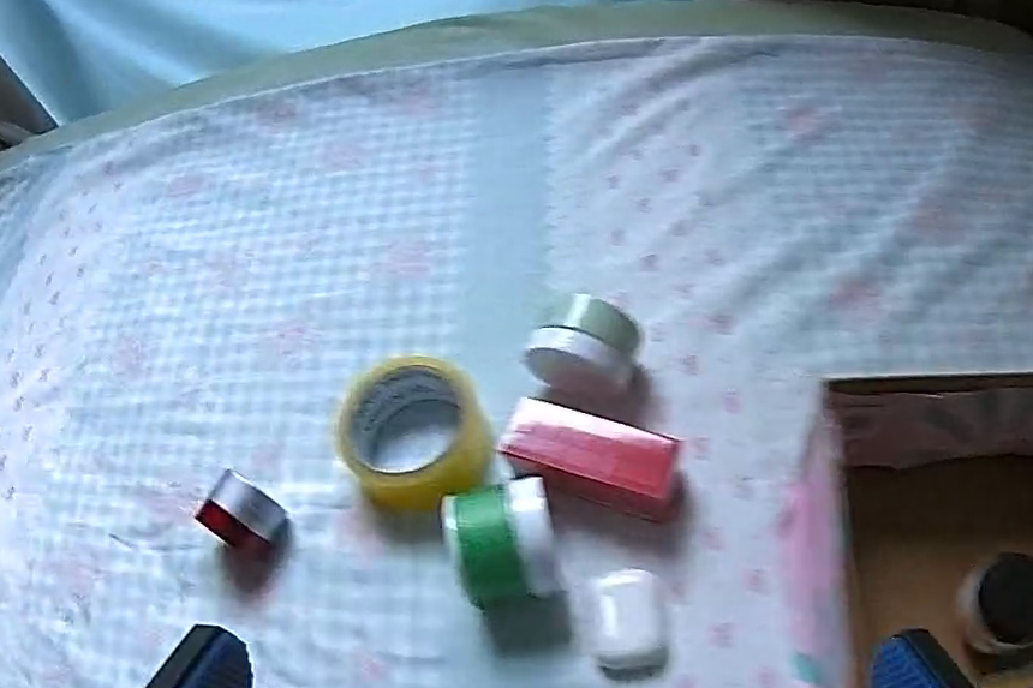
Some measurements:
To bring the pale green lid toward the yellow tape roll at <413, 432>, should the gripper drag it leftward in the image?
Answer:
Yes.
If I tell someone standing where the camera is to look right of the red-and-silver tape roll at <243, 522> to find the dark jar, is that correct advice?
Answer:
Yes.
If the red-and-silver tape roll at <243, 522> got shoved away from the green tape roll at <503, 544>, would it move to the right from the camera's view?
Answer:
No.
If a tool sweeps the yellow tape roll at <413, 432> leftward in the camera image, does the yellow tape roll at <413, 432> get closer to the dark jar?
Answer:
No.
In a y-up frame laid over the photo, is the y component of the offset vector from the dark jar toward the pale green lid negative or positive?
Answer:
Positive.
